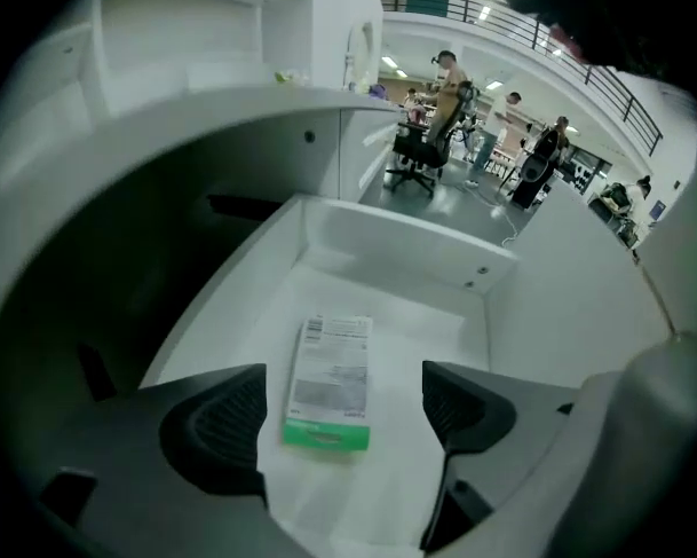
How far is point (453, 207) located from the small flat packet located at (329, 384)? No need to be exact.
2.2 m
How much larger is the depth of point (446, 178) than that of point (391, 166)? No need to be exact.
0.3 m
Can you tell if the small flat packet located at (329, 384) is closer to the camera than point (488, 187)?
yes
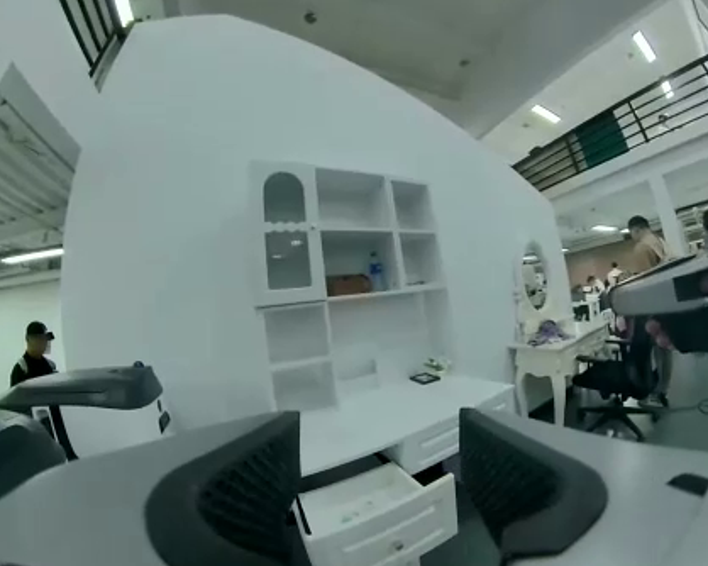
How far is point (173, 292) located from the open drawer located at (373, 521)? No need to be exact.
1.4 m
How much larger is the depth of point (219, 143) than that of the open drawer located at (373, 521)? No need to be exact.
0.9 m
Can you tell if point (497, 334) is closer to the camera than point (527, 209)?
yes
